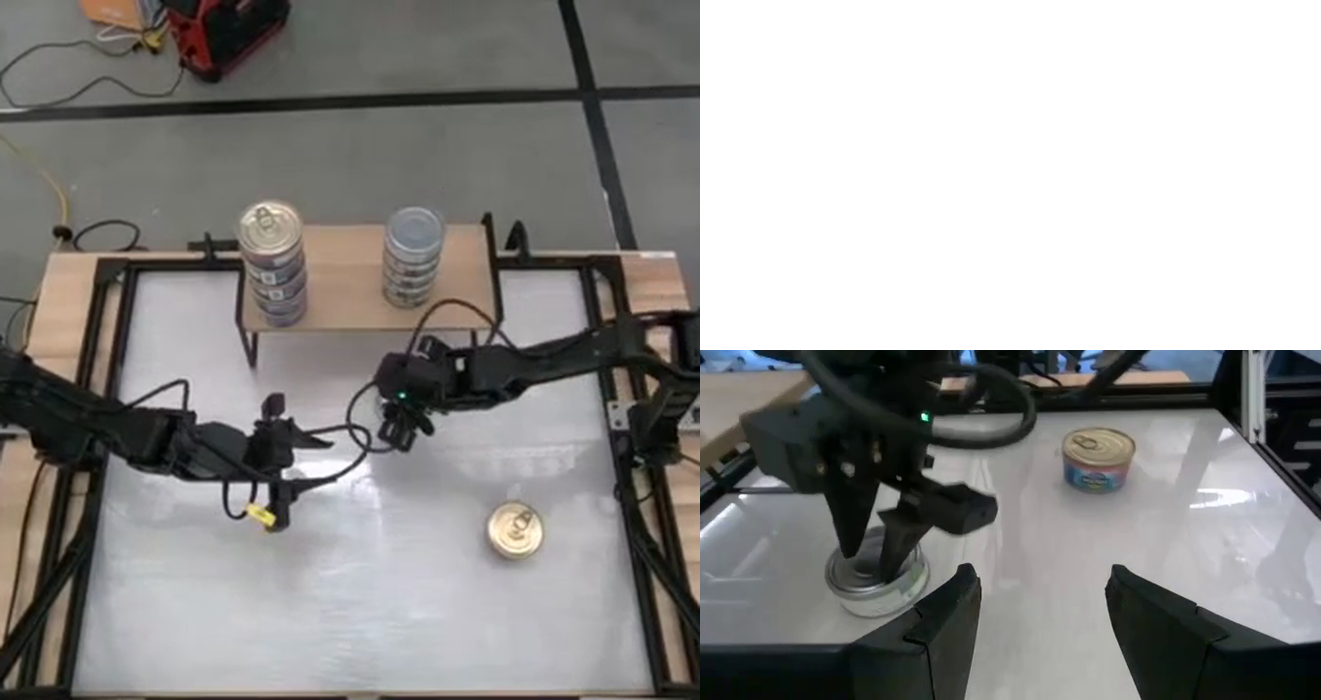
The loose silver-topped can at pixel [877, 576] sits 26.3 centimeters from the camera.
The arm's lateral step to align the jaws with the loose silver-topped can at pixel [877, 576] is 12.5 centimeters to the left.
